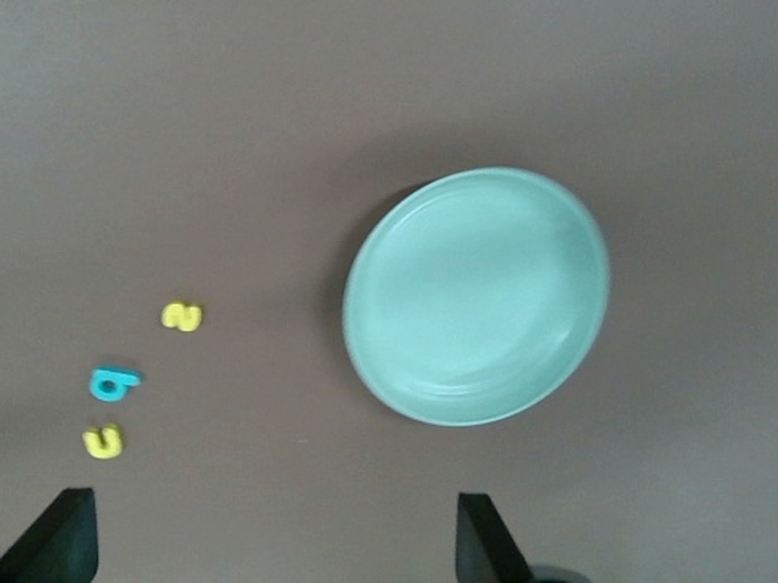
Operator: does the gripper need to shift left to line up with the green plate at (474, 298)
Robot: no
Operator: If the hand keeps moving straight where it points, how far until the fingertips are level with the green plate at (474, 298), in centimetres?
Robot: roughly 30.3cm
